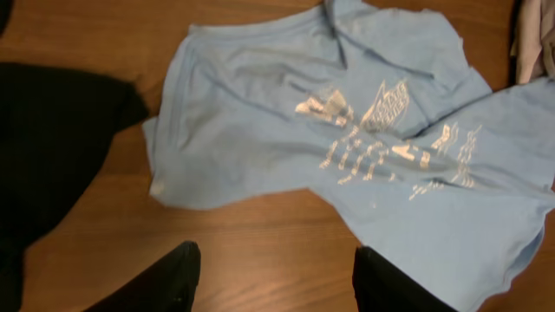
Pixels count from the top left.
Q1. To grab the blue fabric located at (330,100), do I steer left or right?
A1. right

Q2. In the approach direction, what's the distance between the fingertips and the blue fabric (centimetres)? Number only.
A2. 31.1

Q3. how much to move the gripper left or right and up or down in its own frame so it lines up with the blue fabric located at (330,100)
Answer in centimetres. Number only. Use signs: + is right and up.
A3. (7.1, -2.8)

